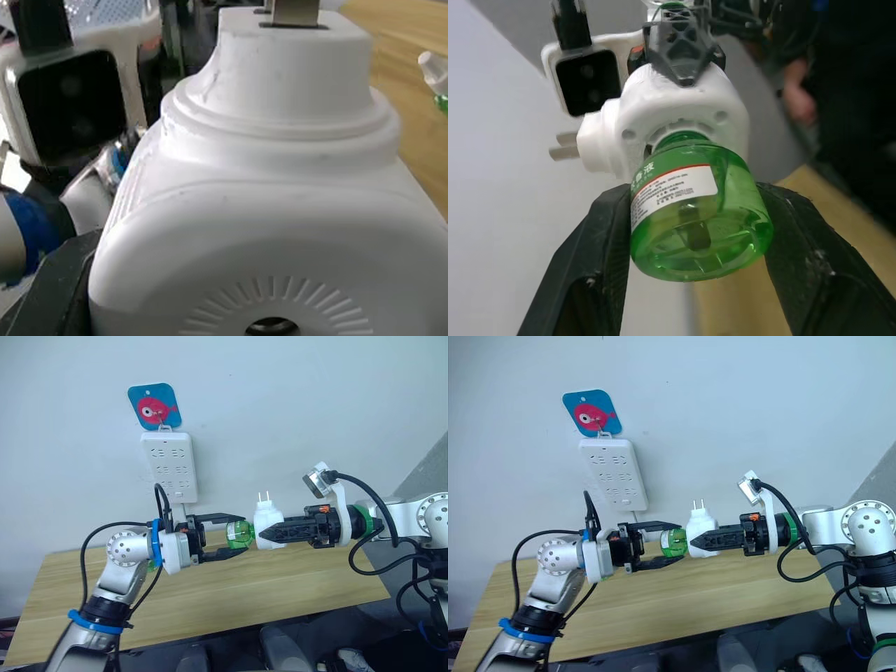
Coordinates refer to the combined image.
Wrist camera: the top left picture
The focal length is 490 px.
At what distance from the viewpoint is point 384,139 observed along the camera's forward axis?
7.0 centimetres

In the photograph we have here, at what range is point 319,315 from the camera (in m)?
0.071

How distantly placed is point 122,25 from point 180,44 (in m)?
0.023

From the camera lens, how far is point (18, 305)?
6.9cm

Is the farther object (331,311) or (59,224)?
(59,224)

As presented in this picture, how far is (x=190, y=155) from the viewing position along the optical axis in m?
0.071

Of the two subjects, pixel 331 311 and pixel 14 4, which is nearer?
pixel 331 311

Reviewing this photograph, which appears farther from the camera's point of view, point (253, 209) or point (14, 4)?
point (14, 4)

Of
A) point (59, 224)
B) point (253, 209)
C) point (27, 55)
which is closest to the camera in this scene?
point (253, 209)

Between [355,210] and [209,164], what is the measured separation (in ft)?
0.068

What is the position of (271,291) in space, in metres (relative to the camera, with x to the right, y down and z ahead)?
(0.007, 0.018, 0.069)

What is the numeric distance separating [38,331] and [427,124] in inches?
20.36

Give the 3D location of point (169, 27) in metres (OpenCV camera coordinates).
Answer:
(-0.022, -0.055, 0.194)

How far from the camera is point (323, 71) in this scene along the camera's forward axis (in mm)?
65

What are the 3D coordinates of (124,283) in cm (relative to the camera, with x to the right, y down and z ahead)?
(-1.4, 1.6, 6.7)

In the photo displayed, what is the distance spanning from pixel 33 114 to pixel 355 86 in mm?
137

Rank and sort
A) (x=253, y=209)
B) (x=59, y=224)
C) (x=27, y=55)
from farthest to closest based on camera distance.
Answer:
1. (x=59, y=224)
2. (x=27, y=55)
3. (x=253, y=209)

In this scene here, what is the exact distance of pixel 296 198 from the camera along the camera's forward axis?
0.064 metres

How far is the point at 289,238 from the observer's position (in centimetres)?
6.4

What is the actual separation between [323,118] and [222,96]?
14 mm

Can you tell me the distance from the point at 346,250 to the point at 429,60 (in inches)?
17.10

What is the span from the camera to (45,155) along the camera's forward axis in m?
0.180

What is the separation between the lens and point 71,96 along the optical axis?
179 mm
